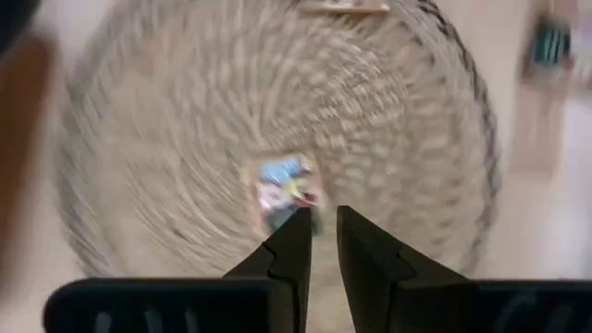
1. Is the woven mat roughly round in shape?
Yes, the mat has a rounded outline.
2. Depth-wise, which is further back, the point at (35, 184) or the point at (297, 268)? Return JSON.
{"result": "point at (35, 184)"}
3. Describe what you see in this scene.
A blurry view looks down on a round, beige woven mat with a darker rim, lying on a pale surface. A small, flat, colourful item sits near its middle, just beyond the black gripper jaws at the bottom. Other partly visible items are near the edges, including something brown on the left.
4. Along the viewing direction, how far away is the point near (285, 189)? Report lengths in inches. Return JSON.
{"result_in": 9.9}
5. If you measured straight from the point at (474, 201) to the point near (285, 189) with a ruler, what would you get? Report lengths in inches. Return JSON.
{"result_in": 6.1}
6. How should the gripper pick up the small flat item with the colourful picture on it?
Come down gently and pinch it lightly by its opposite edges, since it looks thin and flat.
